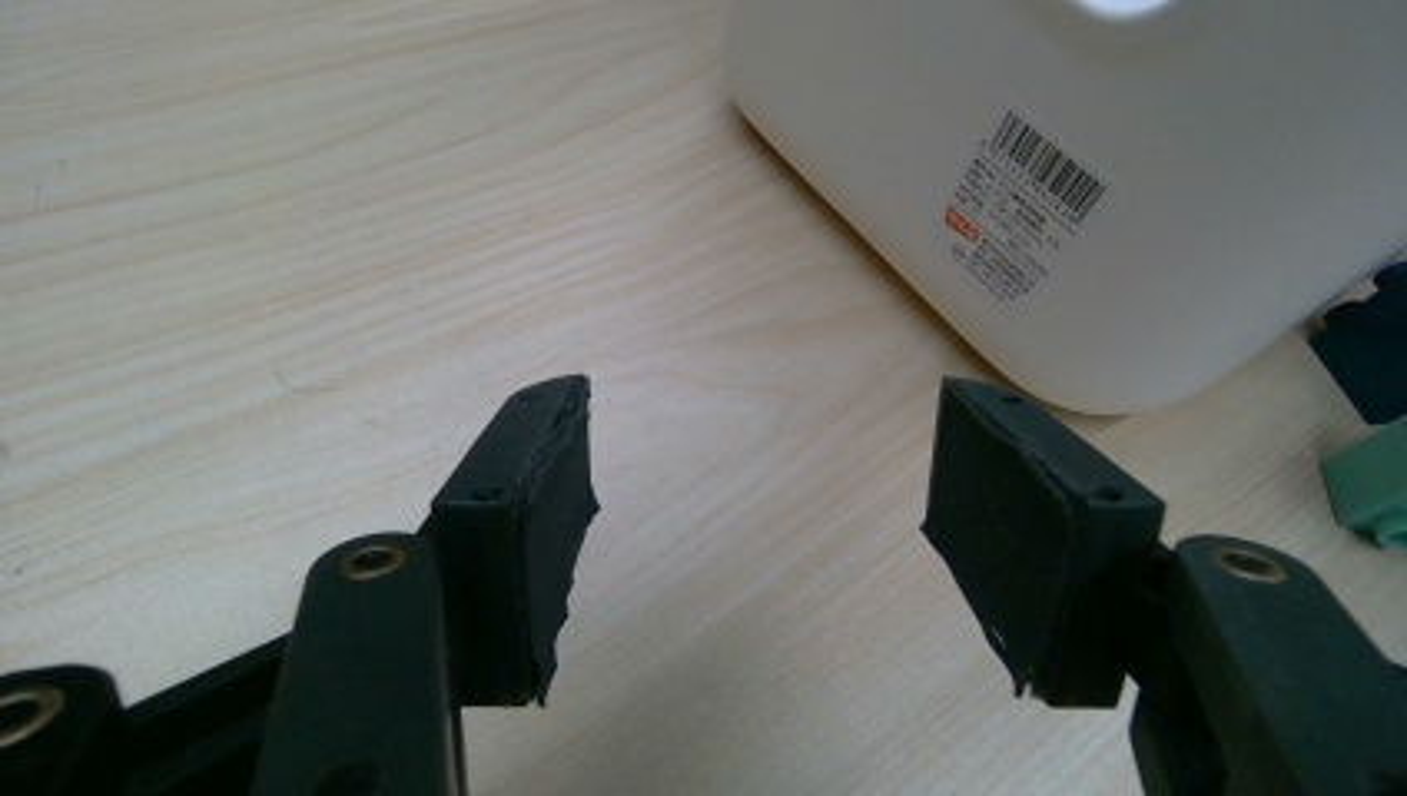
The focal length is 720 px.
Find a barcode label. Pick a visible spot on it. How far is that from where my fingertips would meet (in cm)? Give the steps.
Where the fingertips would meet: pixel (765, 446), depth ≈ 11.4 cm
Barcode label: pixel (1023, 147), depth ≈ 13.8 cm
Forward = object depth − fingertip depth = 13.8 − 11.4 = 2.4 cm
Right of the fingertips ≈ 5.2 cm
Down from the fingertips ≈ -5.6 cm
Straight-line distance = √(forward² + right² + down²) = √(2.4² + 5.2² + (-5.6)²) = 8.0 cm
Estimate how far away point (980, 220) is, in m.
0.155
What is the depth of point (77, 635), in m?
0.128
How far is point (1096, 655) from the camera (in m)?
0.077
